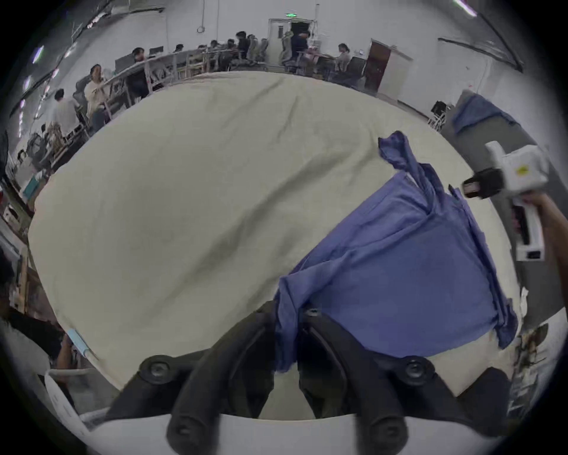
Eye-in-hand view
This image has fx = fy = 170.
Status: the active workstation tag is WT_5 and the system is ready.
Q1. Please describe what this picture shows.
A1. A wide-angle view shows a black gripper holding part of a blue-purple garment on a large cream-covered surface, with people seated in a room in the background.

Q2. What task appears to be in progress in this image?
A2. Handling or folding a garment

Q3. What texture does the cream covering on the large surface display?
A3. Soft wrinkles and creases

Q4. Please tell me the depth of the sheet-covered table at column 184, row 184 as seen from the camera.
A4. 21 centimeters

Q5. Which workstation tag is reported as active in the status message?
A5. WT_5

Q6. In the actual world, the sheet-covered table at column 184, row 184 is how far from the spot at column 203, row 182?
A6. 3 centimeters

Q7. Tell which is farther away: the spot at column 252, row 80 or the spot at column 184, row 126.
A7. The spot at column 252, row 80

